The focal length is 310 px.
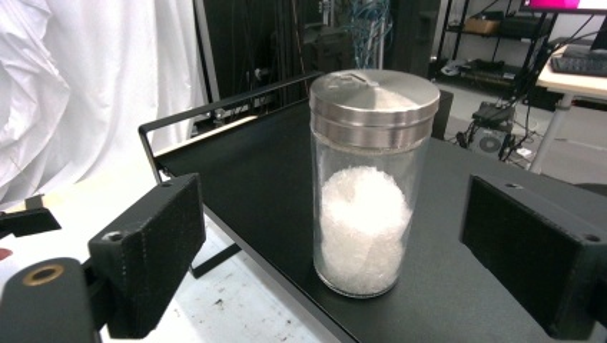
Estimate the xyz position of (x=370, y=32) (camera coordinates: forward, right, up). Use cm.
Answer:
(214.0, 46.1, 95.9)

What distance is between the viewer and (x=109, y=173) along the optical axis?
527mm

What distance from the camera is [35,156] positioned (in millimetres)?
1370

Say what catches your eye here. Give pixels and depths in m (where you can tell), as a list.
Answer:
- steel lid [375,92]: 0.115 m
- glass jar [368,186]

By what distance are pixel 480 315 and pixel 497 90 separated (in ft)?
9.69

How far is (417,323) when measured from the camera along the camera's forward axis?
143 mm

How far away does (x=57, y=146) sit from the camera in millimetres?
1459

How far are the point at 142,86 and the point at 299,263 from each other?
5.494 ft

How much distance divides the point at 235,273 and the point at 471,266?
254 millimetres

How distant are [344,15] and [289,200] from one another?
7.715ft

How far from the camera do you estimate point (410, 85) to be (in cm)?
12.2

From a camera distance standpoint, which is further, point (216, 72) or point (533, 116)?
point (533, 116)

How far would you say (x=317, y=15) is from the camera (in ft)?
7.04

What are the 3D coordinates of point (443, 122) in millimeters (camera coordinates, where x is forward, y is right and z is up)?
(1737, 783, 273)

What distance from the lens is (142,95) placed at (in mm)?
1570

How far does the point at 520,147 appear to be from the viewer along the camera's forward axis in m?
1.88

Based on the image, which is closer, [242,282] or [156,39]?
[242,282]

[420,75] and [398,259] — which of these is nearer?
[398,259]
